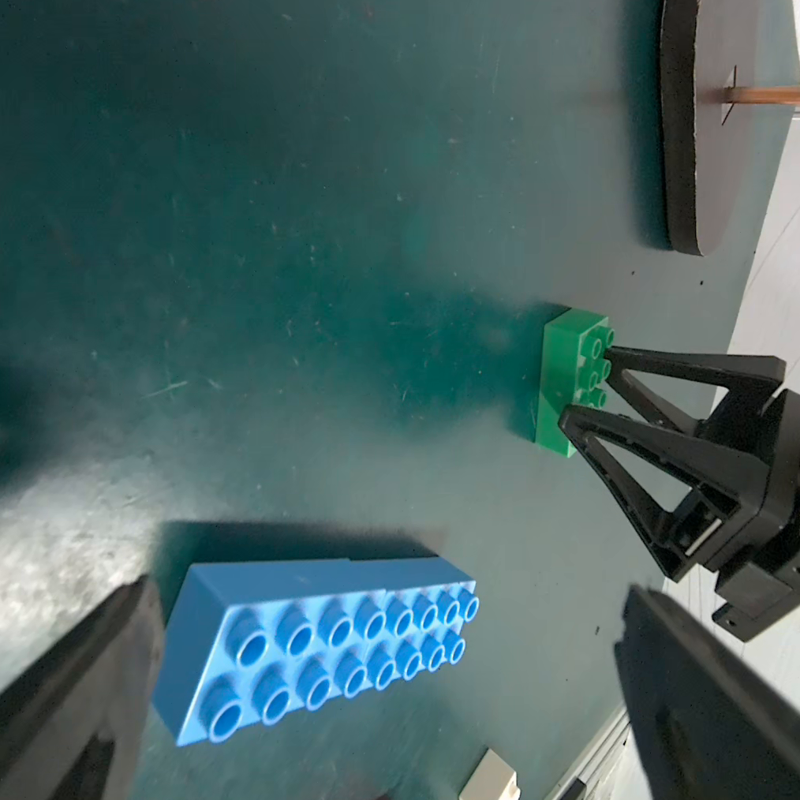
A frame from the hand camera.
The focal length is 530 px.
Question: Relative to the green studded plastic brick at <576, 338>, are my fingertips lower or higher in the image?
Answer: lower

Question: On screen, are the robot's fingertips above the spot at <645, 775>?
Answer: yes

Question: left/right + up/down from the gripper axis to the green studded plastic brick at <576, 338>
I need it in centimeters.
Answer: 8.4 to the right, then 2.7 down

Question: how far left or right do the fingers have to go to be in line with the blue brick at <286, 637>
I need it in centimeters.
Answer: 2.7 to the left

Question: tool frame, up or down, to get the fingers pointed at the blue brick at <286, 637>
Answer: down

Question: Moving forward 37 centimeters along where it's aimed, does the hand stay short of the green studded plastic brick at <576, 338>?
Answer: no

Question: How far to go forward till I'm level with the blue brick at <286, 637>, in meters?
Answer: 0.024

